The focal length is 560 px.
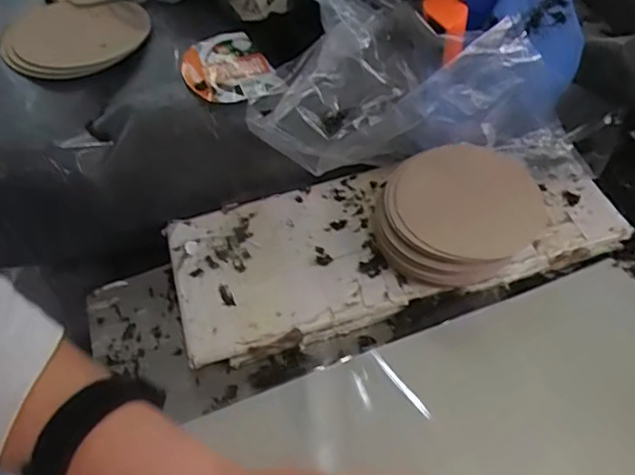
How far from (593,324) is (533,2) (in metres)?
0.357

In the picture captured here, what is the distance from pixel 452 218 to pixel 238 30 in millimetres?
330

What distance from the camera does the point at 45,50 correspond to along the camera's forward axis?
785 mm

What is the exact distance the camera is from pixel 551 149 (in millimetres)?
608

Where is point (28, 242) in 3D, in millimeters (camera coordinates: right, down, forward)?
(-324, 6, 626)

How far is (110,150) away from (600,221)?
512mm

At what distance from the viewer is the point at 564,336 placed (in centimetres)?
49.6

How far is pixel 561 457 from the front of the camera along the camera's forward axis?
44.6 centimetres

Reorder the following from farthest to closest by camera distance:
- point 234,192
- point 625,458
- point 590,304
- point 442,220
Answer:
1. point 234,192
2. point 442,220
3. point 590,304
4. point 625,458

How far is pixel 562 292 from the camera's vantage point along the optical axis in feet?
1.709

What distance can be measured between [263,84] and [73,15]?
324mm

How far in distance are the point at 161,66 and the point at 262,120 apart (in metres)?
0.144

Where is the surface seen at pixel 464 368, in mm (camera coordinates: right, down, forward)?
(128, 114, 483)

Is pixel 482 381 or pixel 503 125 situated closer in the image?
pixel 482 381

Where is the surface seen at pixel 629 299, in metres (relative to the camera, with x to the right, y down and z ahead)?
(0.288, 0.057, 0.516)

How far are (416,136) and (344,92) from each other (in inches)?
3.44

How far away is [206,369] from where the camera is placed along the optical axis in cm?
51.7

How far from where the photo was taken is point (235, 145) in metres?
0.580

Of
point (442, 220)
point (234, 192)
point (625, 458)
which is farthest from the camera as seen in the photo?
point (234, 192)

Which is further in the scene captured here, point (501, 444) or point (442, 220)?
point (442, 220)

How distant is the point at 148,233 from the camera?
0.640 meters

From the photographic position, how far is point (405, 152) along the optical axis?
0.599 metres

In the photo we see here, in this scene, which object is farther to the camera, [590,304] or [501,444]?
[590,304]
